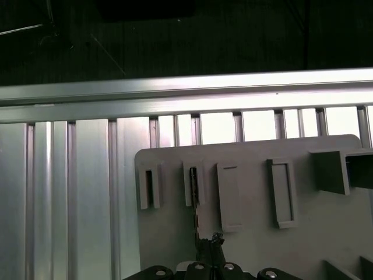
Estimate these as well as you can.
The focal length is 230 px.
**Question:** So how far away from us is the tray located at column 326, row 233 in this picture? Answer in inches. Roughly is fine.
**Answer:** About 8 inches.

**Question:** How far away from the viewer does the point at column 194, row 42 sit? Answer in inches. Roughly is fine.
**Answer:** About 41 inches.

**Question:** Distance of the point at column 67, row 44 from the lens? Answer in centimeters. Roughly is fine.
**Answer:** About 105 centimeters.

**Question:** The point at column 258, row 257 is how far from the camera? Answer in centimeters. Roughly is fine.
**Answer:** About 20 centimeters.

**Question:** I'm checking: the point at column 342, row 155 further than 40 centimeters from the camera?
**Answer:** No.

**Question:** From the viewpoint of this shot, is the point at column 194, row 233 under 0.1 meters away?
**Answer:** No.

